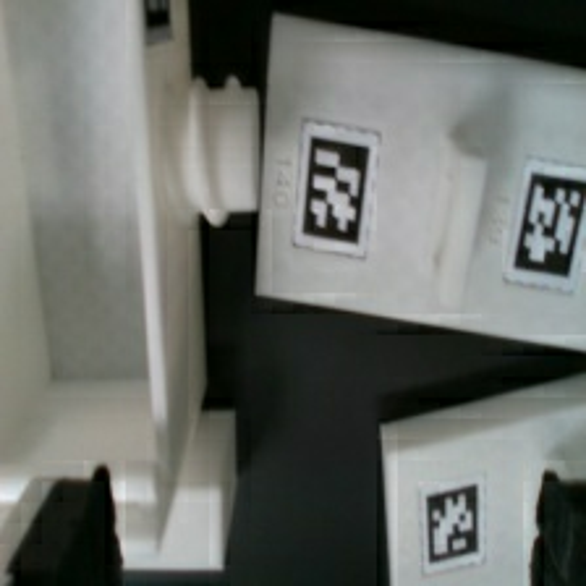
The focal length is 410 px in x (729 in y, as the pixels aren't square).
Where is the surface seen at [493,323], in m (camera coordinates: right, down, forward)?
(0.079, 0.008, 0.167)

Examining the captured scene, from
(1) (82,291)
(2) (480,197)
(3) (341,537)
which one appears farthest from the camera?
(3) (341,537)

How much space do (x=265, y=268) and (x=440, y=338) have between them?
7.8 centimetres

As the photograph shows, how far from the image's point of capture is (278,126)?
15.1 centimetres

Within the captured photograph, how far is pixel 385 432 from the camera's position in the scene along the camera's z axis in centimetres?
18.5

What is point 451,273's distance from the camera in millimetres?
155

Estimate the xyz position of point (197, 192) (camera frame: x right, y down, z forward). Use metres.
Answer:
(-0.036, -0.020, 0.150)

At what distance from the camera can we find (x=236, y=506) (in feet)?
0.644

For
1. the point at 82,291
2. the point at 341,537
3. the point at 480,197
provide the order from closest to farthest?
the point at 480,197
the point at 82,291
the point at 341,537

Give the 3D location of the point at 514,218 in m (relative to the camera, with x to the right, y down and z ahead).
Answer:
(0.083, -0.015, 0.158)

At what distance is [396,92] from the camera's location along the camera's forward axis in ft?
0.487

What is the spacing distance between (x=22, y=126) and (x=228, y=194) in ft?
0.262

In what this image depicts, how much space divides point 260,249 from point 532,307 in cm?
10.9

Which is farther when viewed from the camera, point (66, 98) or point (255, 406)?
point (255, 406)

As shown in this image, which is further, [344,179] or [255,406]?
[255,406]

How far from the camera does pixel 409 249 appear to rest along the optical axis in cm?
16.1

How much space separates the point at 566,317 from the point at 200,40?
157 mm

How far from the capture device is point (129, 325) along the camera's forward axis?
17.3 cm

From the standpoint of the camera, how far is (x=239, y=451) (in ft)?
0.622

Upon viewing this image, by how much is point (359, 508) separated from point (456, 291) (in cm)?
7.6

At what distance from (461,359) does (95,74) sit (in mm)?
161

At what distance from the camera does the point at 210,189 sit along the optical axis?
0.150 m

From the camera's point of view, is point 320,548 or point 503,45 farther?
point 320,548
